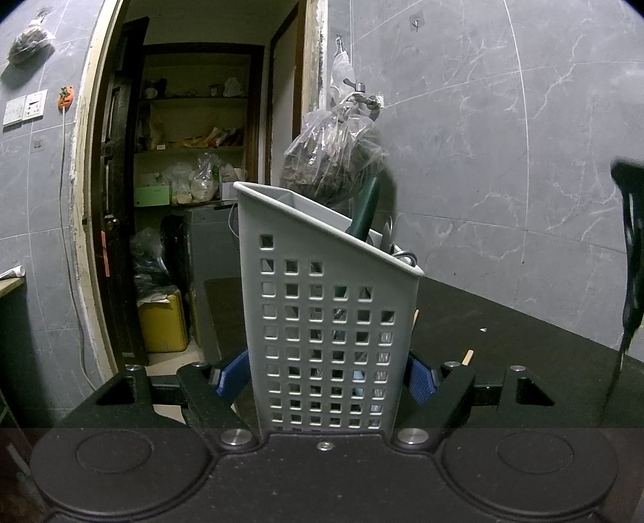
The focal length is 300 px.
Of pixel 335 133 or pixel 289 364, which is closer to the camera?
pixel 289 364

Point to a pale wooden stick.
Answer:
(467, 357)

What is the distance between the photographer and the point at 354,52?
0.811 metres

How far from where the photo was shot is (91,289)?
691mm

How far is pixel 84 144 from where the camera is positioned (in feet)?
1.929

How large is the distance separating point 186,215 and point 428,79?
113.1 centimetres

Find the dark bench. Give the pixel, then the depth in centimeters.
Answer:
(503, 334), 37.6 centimeters

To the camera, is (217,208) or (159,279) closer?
(217,208)

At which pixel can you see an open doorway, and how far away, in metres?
[189,201], 1.879 metres

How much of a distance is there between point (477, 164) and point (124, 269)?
1.624 meters

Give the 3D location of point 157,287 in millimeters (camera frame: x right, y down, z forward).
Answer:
(-997, 56, 1582)

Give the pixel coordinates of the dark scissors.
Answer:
(632,282)

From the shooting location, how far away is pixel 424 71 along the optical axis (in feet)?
1.891

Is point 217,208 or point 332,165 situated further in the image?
point 217,208

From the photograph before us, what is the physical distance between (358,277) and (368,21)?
1.040 meters

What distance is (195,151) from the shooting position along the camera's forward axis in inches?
71.47

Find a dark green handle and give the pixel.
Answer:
(364, 215)

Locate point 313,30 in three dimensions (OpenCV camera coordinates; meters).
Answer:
(-0.042, -0.865, 0.784)

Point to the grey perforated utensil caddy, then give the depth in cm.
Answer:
(328, 330), 11.3 cm

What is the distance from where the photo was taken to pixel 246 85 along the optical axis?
1804 mm

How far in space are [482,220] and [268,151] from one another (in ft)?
5.406

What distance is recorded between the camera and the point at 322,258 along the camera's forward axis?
0.106 meters

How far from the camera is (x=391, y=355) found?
11.4cm
